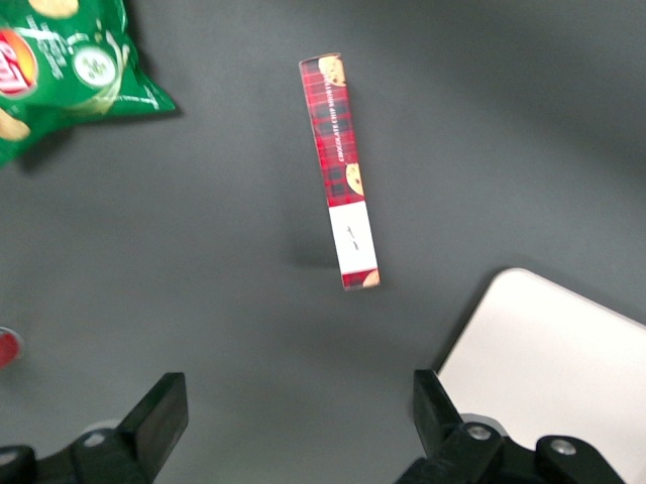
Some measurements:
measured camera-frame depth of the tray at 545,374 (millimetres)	535
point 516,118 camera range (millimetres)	448
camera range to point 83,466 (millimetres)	92
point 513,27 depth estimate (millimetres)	427
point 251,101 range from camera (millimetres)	440
